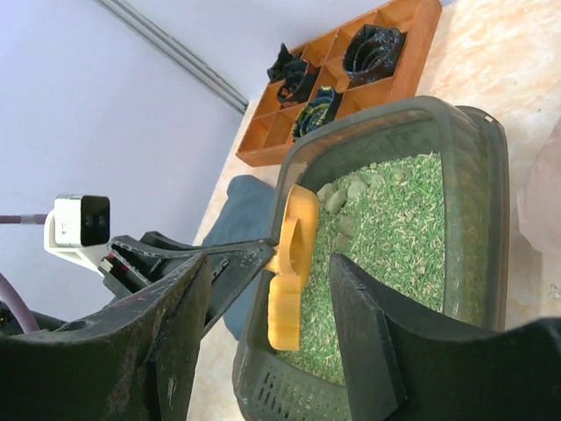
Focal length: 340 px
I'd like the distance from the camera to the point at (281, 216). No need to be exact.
43 cm

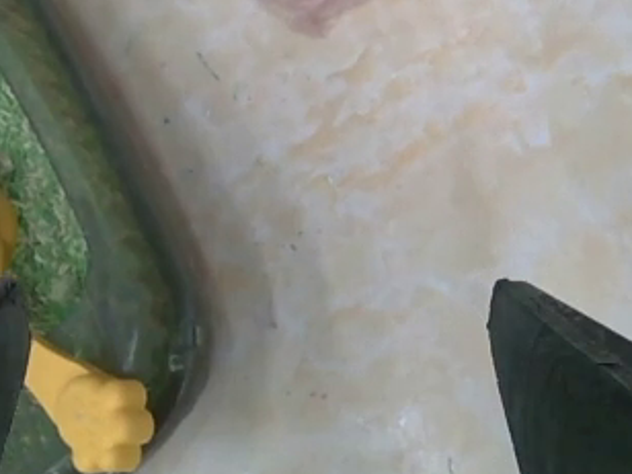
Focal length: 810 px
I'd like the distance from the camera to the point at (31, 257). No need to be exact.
44 cm

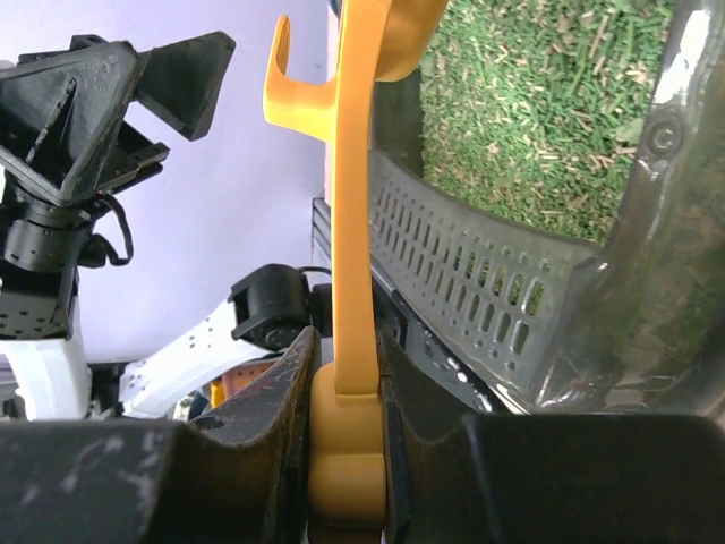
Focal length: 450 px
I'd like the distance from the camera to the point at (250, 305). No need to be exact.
46 cm

